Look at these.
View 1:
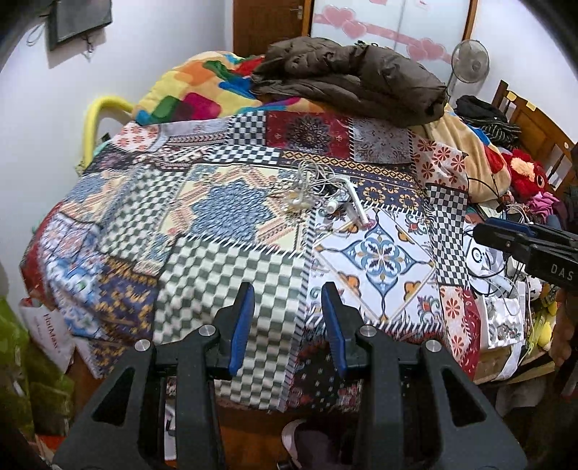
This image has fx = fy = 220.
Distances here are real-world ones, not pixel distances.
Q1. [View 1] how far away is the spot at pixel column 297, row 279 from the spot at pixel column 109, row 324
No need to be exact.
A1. Approximately 12 inches.

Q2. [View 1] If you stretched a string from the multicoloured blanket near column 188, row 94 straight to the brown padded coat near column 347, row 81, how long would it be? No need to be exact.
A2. About 19 inches, straight-line.

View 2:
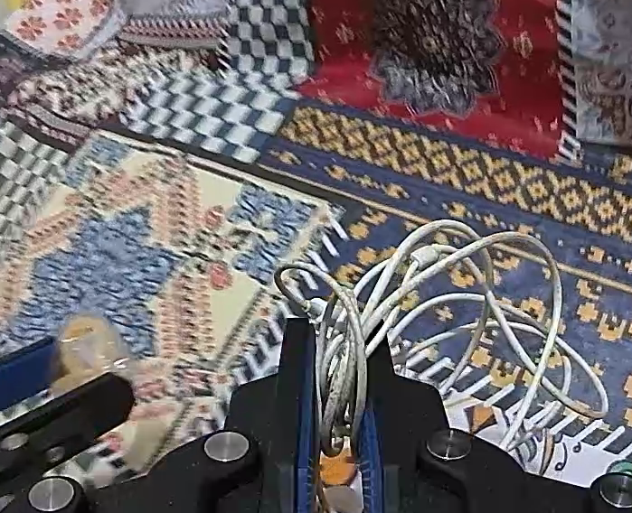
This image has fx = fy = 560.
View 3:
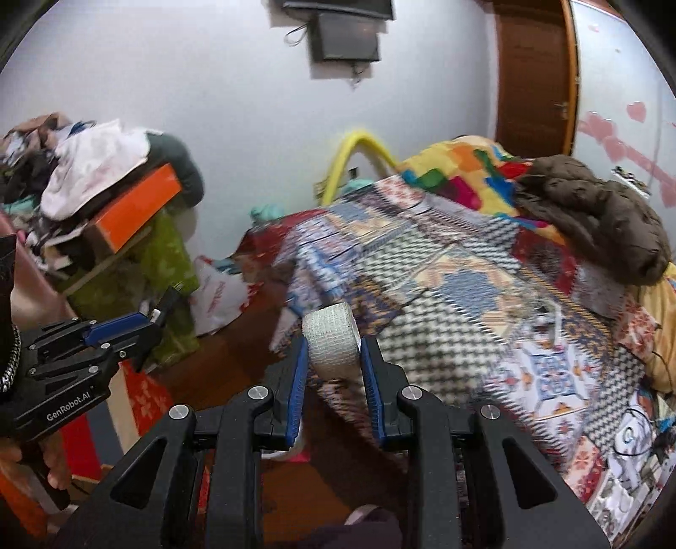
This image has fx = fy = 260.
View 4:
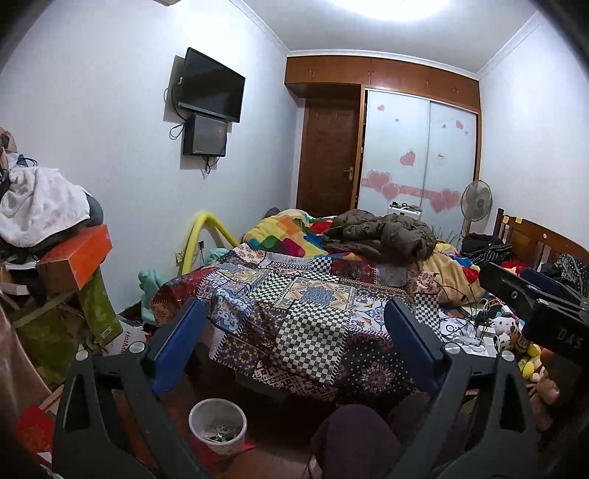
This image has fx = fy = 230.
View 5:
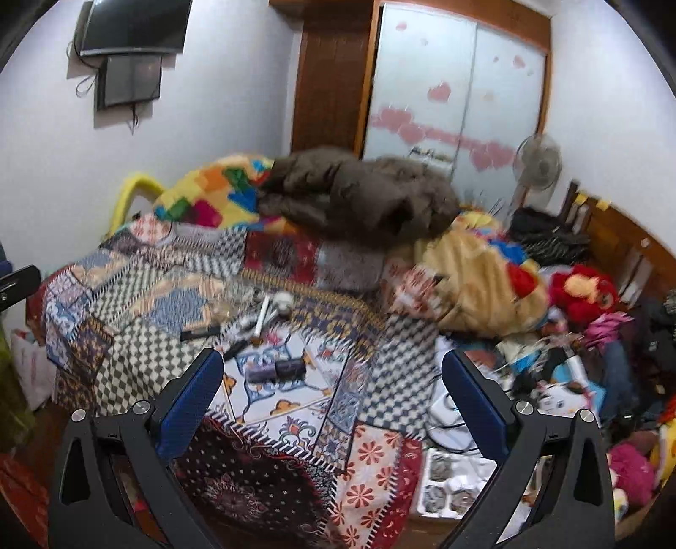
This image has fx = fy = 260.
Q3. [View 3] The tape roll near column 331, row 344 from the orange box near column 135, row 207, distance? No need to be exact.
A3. Looks like 25 inches.

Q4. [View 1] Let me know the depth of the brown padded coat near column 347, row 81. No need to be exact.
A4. Maybe 16 inches.

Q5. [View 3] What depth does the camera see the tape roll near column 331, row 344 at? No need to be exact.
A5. About 5 inches from the camera.

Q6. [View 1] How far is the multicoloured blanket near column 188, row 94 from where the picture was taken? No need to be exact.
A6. Estimated at 21 inches.

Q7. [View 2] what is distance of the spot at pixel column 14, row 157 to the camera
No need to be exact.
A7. It's roughly 17 inches from the lens.

